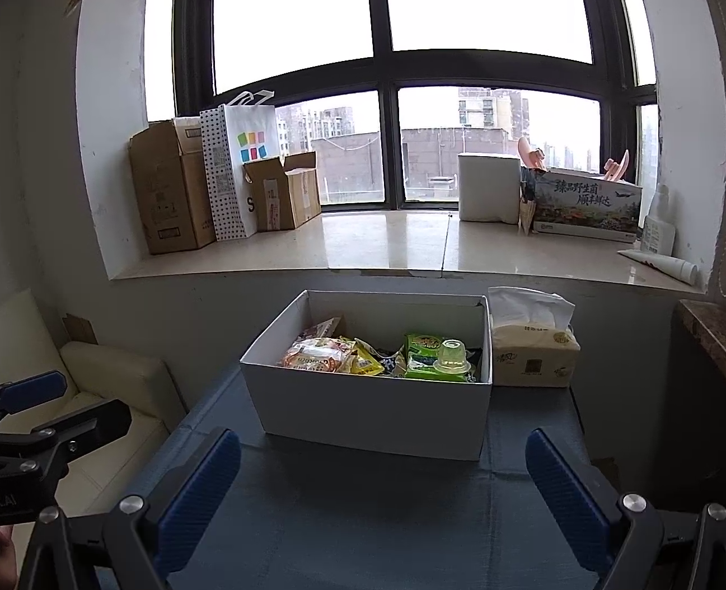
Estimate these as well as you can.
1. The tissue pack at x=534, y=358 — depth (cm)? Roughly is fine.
Around 44 centimetres.
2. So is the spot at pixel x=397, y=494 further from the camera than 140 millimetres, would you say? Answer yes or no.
yes
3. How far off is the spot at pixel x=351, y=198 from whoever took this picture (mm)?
About 1160 millimetres.
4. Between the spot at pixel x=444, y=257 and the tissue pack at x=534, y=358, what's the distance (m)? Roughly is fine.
Around 0.26 metres, point to point.
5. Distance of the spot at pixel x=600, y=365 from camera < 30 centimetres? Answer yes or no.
no
